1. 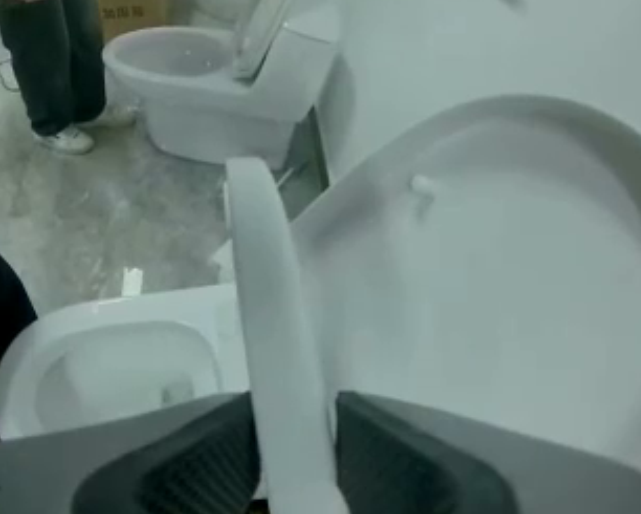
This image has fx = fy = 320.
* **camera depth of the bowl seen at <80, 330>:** 47.0 centimeters
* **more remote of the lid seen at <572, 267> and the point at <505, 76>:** the point at <505, 76>
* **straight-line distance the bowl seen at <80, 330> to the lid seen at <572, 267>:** 66.6 centimeters
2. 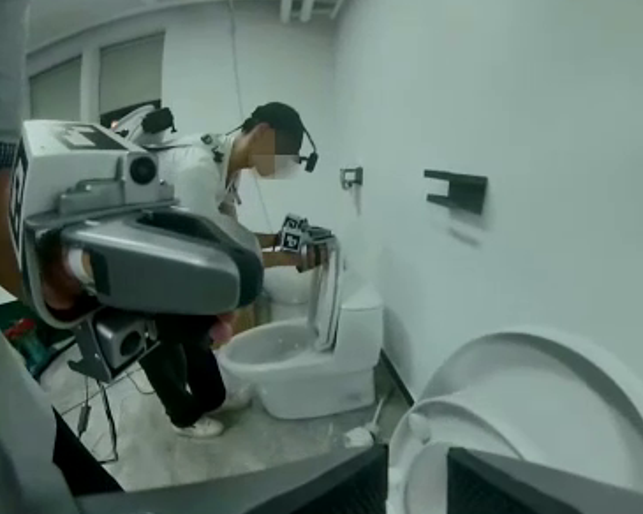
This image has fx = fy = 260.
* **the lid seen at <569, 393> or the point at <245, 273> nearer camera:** the point at <245, 273>
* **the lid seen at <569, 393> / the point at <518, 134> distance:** 52.7 centimeters
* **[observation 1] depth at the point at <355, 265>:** 36.7 centimeters
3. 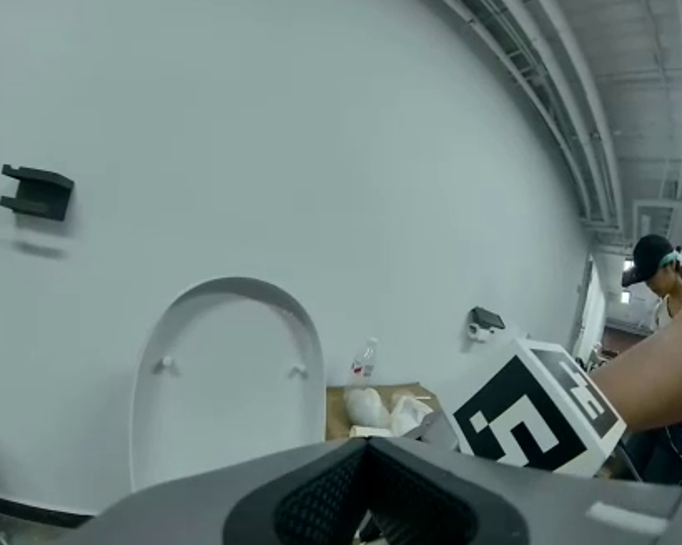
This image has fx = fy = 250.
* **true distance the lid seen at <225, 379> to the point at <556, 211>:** 254.6 centimeters
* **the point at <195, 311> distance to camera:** 40.2 centimeters
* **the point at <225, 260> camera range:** 64.0 centimeters
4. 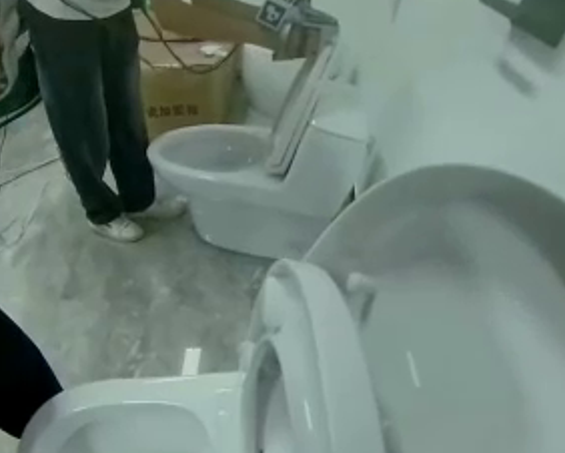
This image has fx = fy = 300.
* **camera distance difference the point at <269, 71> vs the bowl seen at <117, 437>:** 133.5 centimeters
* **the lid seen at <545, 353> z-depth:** 7.9 centimeters
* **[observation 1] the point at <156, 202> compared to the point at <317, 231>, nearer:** the point at <317, 231>
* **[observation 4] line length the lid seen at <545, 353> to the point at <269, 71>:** 204.5 centimeters
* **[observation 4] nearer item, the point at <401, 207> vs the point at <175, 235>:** the point at <401, 207>
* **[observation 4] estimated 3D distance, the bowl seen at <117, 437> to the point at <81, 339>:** 54.9 centimeters
